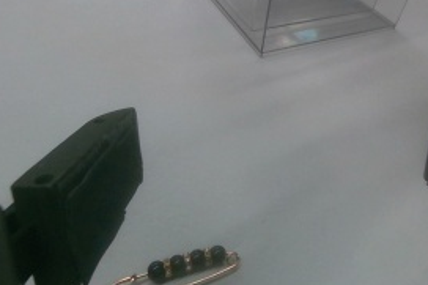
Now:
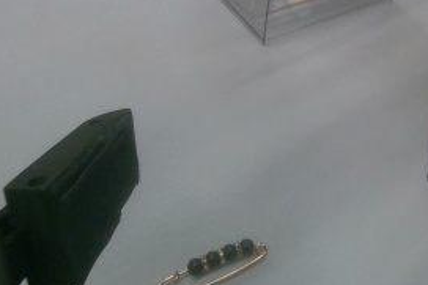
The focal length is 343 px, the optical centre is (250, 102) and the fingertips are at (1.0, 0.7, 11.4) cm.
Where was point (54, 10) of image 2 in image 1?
[56, 8]
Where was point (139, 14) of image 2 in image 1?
[140, 20]
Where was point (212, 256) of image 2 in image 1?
[177, 260]
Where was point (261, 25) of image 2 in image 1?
[260, 39]
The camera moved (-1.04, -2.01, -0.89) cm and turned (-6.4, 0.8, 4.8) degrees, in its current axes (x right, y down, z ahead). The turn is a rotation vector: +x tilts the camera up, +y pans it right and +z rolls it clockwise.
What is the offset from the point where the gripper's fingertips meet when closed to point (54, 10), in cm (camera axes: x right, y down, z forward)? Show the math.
In image 1: (56, 8)
Lens distortion: small
Corrected for the turn = (56, 8) rotated by (6.4, -0.8, -4.8) degrees = (33, -18)
Disparity in y = -18 - 10 = -28 px
Pixels from centre = -18 - 102 = -120 px
Depth = (focal length * move down - pixels from centre * move ahead) / disparity = (343 * (-2.01) - (-120) * (-0.89)) / (-28) = (-689.43 - 106.8) / (-28) = -796.23 / (-28) = 28.4 cm
Right of the camera ~ -16.4 cm
Down from the camera ~ -7.7 cm
Offset = (right, down, depth) - fingertips = (-16.4, -7.7, 28.4) - (1.0, 0.7, 11.4) = (-17.4, -8.4, 17.0) cm
Between the fingers? no
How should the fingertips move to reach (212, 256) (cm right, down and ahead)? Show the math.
In image 1: (177, 260)
Lens distortion: small
Corrected for the turn = (177, 260) rotated by (6.4, -0.8, -4.8) degrees = (187, 221)
Disparity in y = 221 - 256 = -35 px
Pixels from centre = 221 - 102 = 119 px
Depth = (focal length * move down - pixels from centre * move ahead) / disparity = (343 * (-2.01) - 119 * (-0.89)) / (-35) = (-689.43 - (-105.91)) / (-35) = -583.52 / (-35) = 16.7 cm
Right of the camera = (x - centre x) * depth / focal length = (212 - 250) * 16.7 / 343 = -1.9 cm
Down from the camera = (y - centre y) * depth / focal length = (256 - 102) * 16.7 / 343 = 7.5 cm
Offset = (right, down, depth) - fingertips = (-1.9, 7.5, 16.7) - (1.0, 0.7, 11.4) = (-2.9, 6.8, 5.3) cm
Between the fingers? no
